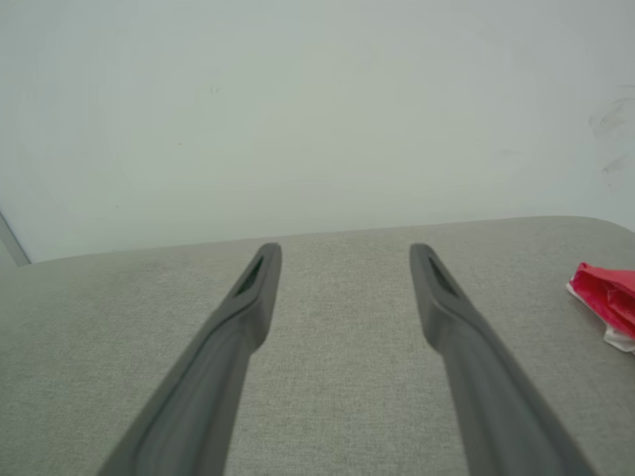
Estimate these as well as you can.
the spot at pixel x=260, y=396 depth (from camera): 25.7 cm
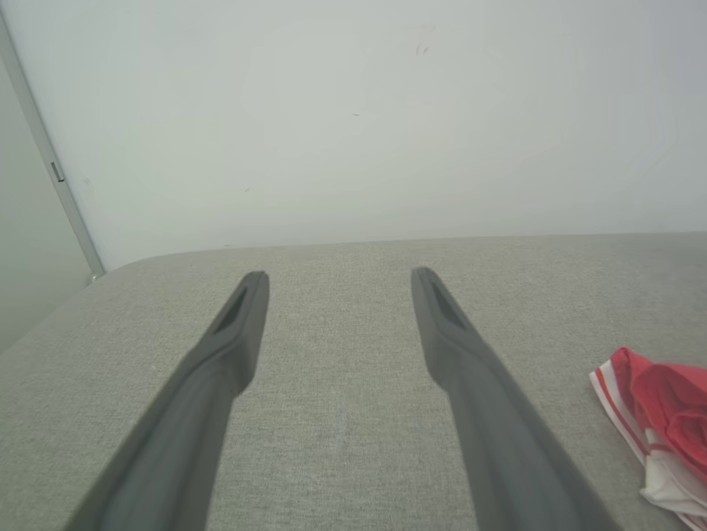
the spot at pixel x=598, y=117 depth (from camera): 57.9 cm
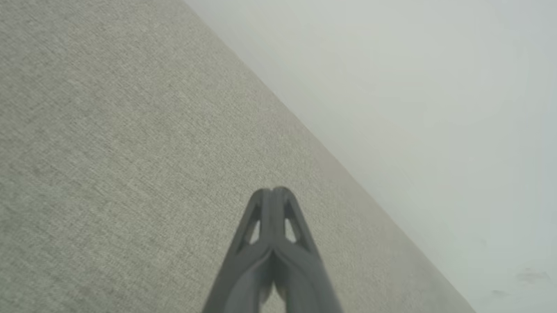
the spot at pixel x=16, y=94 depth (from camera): 18.2 cm
